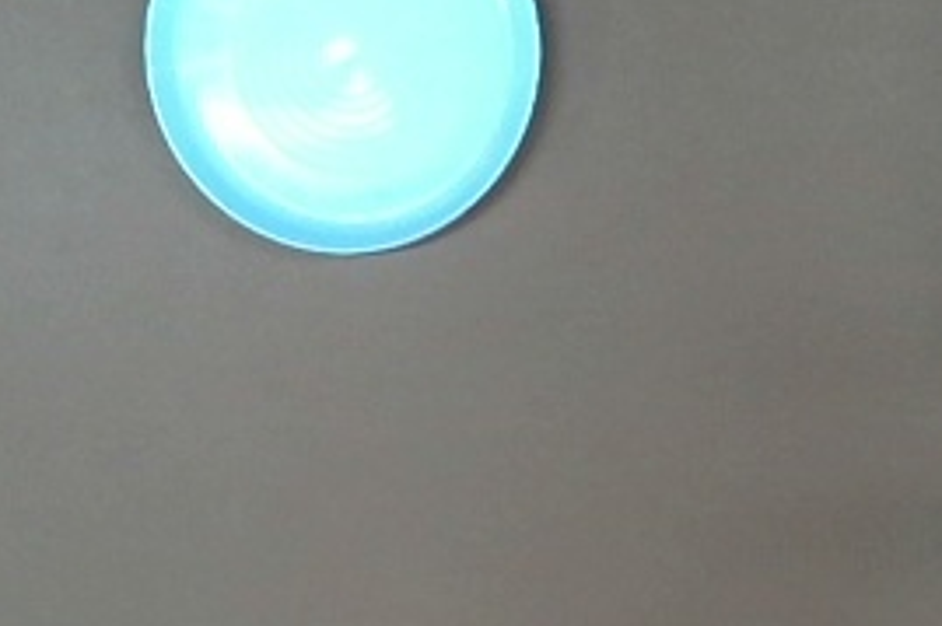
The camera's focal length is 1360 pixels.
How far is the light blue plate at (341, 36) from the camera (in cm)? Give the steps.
Physical size ≈ 18.4 cm
Edge pixels: (145, 50), (537, 50)
Apparent size = 537 - 145 = 392 px
Distance from the camera = focal length × physical size / apparent size = 1360 × 18.4 / 392 = 63.8 cm
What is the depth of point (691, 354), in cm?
66.6
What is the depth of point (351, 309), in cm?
66.8
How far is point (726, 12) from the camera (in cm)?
63.9
